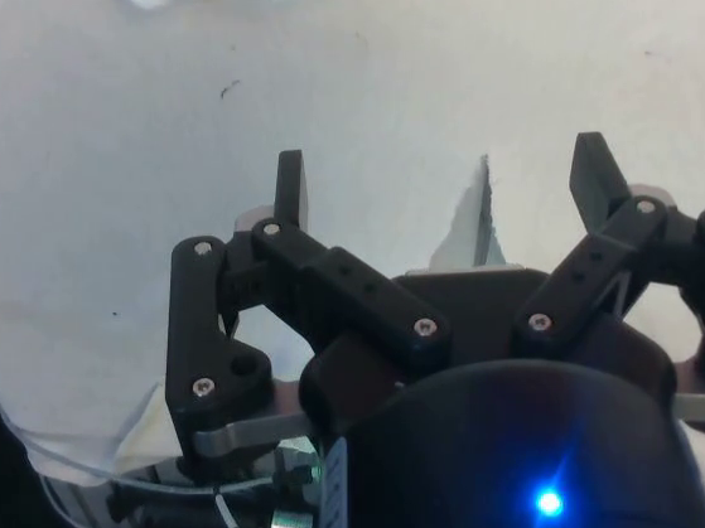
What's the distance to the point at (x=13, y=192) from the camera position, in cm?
47.1

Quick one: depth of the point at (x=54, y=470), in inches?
27.1

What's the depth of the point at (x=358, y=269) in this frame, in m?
0.151

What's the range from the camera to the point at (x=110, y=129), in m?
0.439

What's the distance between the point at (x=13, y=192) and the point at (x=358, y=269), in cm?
38.5

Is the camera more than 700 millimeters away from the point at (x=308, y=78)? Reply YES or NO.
NO

